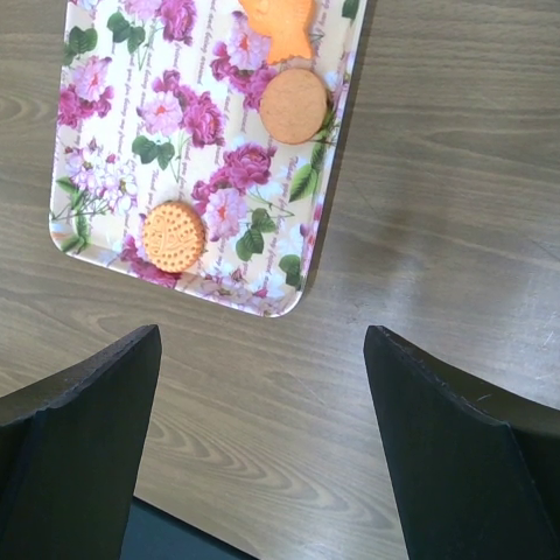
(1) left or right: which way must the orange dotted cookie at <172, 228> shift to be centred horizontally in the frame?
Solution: Right.
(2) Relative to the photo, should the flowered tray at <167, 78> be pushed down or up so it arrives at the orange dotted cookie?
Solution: Down.
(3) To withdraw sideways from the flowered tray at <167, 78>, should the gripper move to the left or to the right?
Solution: Right.
